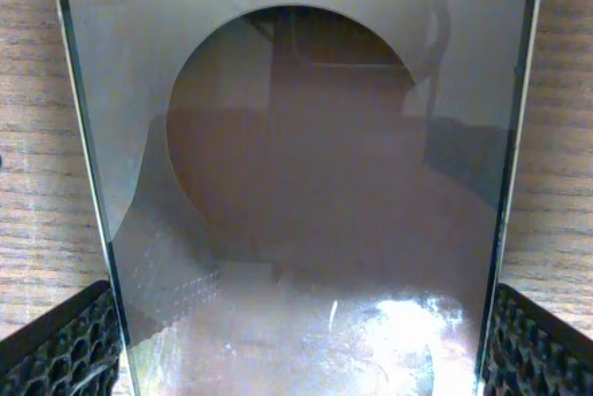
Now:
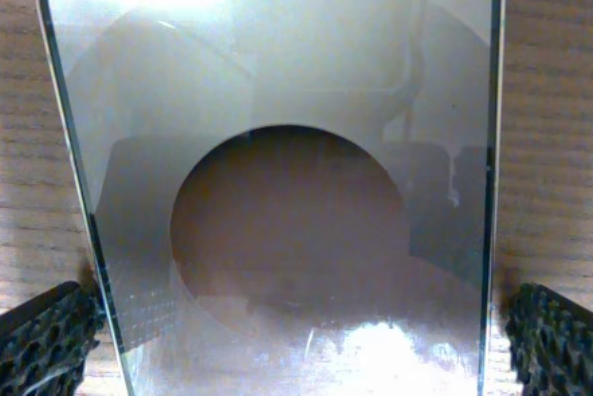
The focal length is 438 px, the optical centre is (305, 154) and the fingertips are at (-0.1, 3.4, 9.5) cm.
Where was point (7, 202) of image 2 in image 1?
[17, 124]
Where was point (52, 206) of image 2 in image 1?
[64, 128]
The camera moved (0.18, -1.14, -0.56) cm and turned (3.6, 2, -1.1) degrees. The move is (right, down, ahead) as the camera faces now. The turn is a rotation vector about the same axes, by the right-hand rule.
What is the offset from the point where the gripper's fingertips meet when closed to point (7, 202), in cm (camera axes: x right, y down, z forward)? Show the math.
Same point in image 1: (17, 124)
Lens distortion: small
With the camera's turn undone = (17, 124) rotated by (-3.6, -2, 1.1) degrees = (-4, 145)
Disparity in y = 145 - 202 = -57 px
Pixels from centre = 145 - 154 = -9 px
Depth = (focal length × move down - pixels from centre × move ahead) / disparity = (438 × (-1.14) - (-9) × (-0.56)) / (-57) = (-499.32 - 5.04) / (-57) = -504.36 / (-57) = 8.8 cm
Right of the camera = (x - centre x) × depth / focal length = (7 - 305) × 8.8 / 438 = -6.0 cm
Down from the camera = (y - centre y) × depth / focal length = (202 - 154) × 8.8 / 438 = 1.0 cm
From the fingertips = (right, down, depth) - fingertips = (-6.0, 1.0, 8.8) - (-0.1, 3.4, 9.5) = (-5.9, -2.4, -0.7) cm
Between the fingers? no
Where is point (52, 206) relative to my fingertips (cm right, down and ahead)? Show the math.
Same point in image 1: (64, 128)
Lens distortion: small
With the camera's turn undone = (64, 128) rotated by (-3.6, -2, 1.1) degrees = (45, 150)
Disparity in y = 150 - 206 = -56 px
Pixels from centre = 150 - 154 = -4 px
Depth = (focal length × move down - pixels from centre × move ahead) / disparity = (438 × (-1.14) - (-4) × (-0.56)) / (-56) = (-499.32 - 2.24) / (-56) = -501.56 / (-56) = 9.0 cm
Right of the camera = (x - centre x) × depth / focal length = (52 - 305) × 9.0 / 438 = -5.2 cm
Down from the camera = (y - centre y) × depth / focal length = (206 - 154) × 9.0 / 438 = 1.1 cm
From the fingertips = (right, down, depth) - fingertips = (-5.2, 1.1, 9.0) - (-0.1, 3.4, 9.5) = (-5.1, -2.3, -0.5) cm
Between the fingers? no
